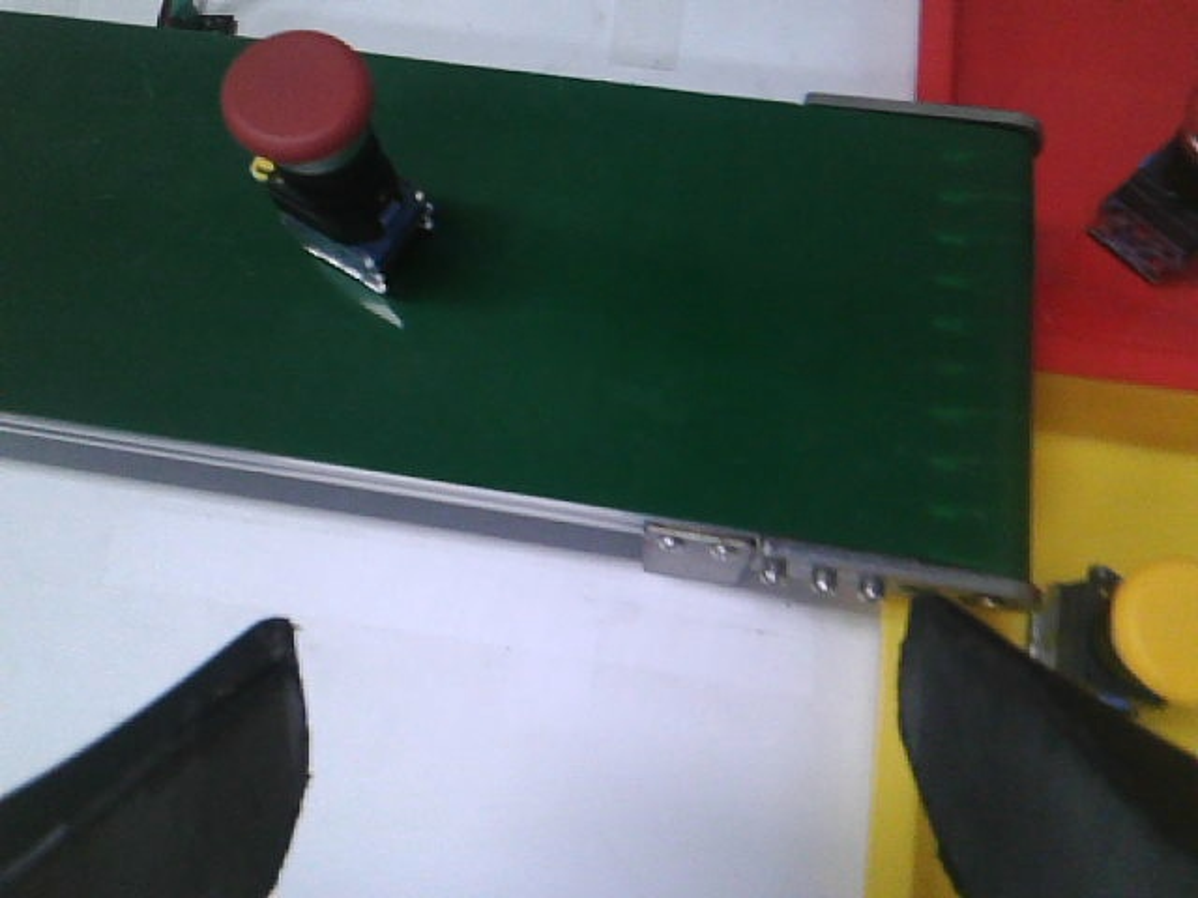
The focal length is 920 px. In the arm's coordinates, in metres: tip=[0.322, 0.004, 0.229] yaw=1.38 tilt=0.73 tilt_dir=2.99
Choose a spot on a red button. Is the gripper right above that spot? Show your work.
Red button: pixel (296, 94)
Where the gripper would land: (634, 751)
Error right in the image ~ -0.077 m
Error up in the image ~ 0.147 m
Image right, in the arm's axes = (cos(yaw), sin(yaw)) = (cos(1.38), sin(1.38)) = (0.190, 0.982)
Image up, in the arm's axes = (-sin(yaw), cos(yaw)) = (-0.982, 0.190)
Move = error right * image right + error up * image up = -0.077 * (0.190, 0.982) + 0.147 * (-0.982, 0.190) = (-0.159, -0.048) m
Target = tip + move = (0.322, 0.004) + (-0.159, -0.048) = (0.163, -0.044) m
Length of the move = sqrt((-0.159)**2 + (-0.048)**2) = 0.166 m
Lined up (within 0.02 m)? 0.166 >= 0.02, so no
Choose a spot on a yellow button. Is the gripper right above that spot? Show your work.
Yellow button: pixel (1154, 608)
Where the gripper would land: (634, 751)
Error right in the image ~ 0.141 m
Error up in the image ~ 0.031 m
Image right, in the arm's axes = (cos(yaw), sin(yaw)) = (cos(1.38), sin(1.38)) = (0.190, 0.982)
Image up, in the arm's axes = (-sin(yaw), cos(yaw)) = (-0.982, 0.190)
Move = error right * image right + error up * image up = 0.141 * (0.190, 0.982) + 0.031 * (-0.982, 0.190) = (-0.004, 0.144) m
Target = tip + move = (0.322, 0.004) + (-0.004, 0.144) = (0.318, 0.148) m
Length of the move = sqrt((-0.004)**2 + 0.144**2) = 0.144 m
Lined up (within 0.02 m)? 0.144 >= 0.02, so no
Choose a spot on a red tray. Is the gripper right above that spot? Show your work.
Red tray: pixel (1105, 70)
Where the gripper would land: (634, 751)
Error right in the image ~ 0.208 m
Error up in the image ~ 0.271 m
Image right, in the arm's axes = (cos(yaw), sin(yaw)) = (cos(1.38), sin(1.38)) = (0.190, 0.982)
Image up, in the arm's axes = (-sin(yaw), cos(yaw)) = (-0.982, 0.190)
Move = error right * image right + error up * image up = 0.208 * (0.190, 0.982) + 0.271 * (-0.982, 0.190) = (-0.227, 0.256) m
Target = tip + move = (0.322, 0.004) + (-0.227, 0.256) = (0.095, 0.260) m
Length of the move = sqrt((-0.227)**2 + 0.256**2) = 0.342 m
Lined up (within 0.02 m)? 0.342 >= 0.02, so no
